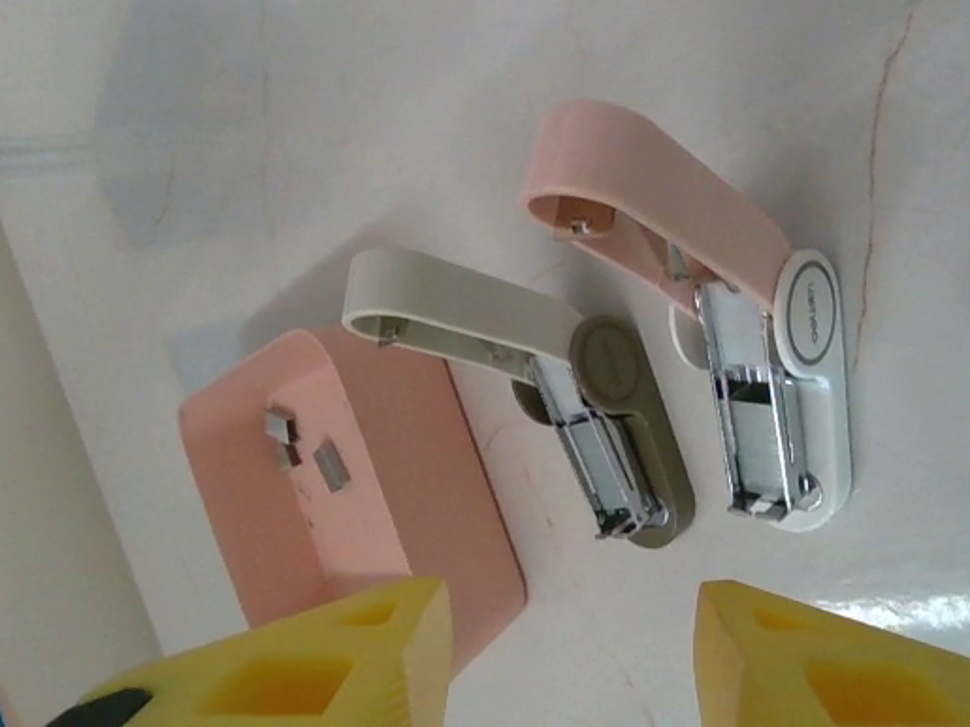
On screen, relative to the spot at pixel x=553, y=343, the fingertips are lower.
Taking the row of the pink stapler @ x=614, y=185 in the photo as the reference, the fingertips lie below it.
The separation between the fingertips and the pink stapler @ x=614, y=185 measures 6cm.
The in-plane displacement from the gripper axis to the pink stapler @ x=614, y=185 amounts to 1cm right and 4cm up.
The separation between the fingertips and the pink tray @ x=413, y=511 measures 15cm.
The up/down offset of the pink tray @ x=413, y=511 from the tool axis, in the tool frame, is 8cm down.
